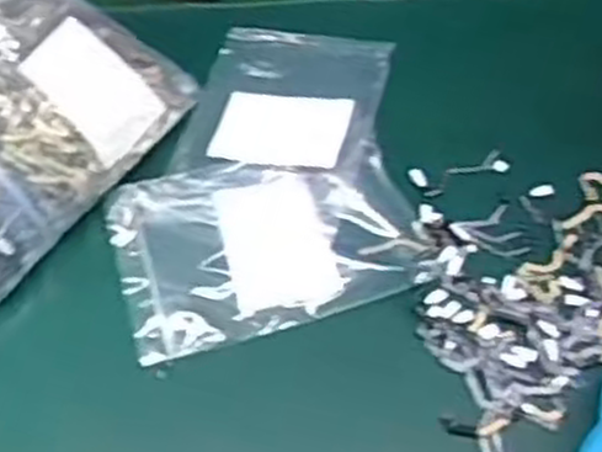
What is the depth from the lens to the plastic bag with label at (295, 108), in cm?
53.1
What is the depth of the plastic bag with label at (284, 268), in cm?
48.0
